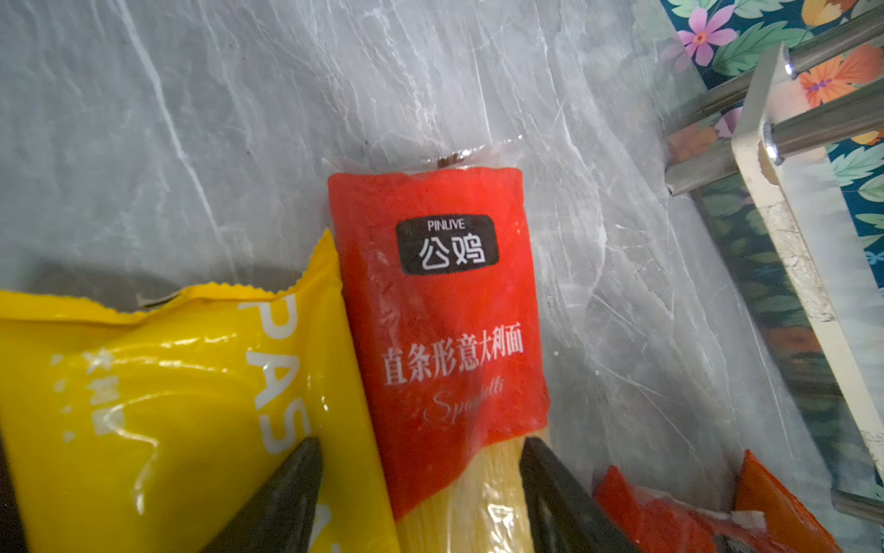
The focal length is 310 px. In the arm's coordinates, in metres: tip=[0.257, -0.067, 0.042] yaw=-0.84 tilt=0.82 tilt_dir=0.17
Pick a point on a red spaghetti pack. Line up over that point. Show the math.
Red spaghetti pack: at (441, 310)
Where the gripper would land: (412, 444)
Offset right in the image ~ 0.009 m
Offset up in the image ~ 0.042 m
Image right, in the arm's axes = (cos(yaw), sin(yaw)) = (cos(-0.84), sin(-0.84)) = (0.667, -0.745)
Image up, in the arm's axes = (-sin(yaw), cos(yaw)) = (0.745, 0.667)
Move = offset right * image right + offset up * image up = 0.009 * (0.667, -0.745) + 0.042 * (0.745, 0.667) = (0.037, 0.021) m
New position = tip + move = (0.257, -0.067) + (0.037, 0.021) = (0.294, -0.046) m
Length of the move = sqrt(0.037**2 + 0.021**2) = 0.043 m
Lined up before the move (within 0.02 m)? 0.043 >= 0.02, so no
